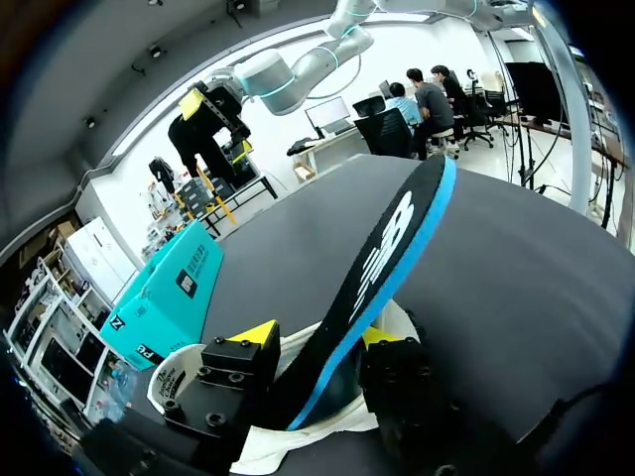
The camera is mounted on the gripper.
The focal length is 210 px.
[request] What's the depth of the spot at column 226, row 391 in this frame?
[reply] Around 5.5 cm
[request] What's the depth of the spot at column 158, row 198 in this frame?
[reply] Around 267.3 cm
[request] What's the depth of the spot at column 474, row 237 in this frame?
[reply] Around 23.4 cm
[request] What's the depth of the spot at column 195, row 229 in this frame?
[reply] Around 56.8 cm
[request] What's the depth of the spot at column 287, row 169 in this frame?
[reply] Around 298.9 cm
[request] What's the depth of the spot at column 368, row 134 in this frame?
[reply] Around 165.9 cm
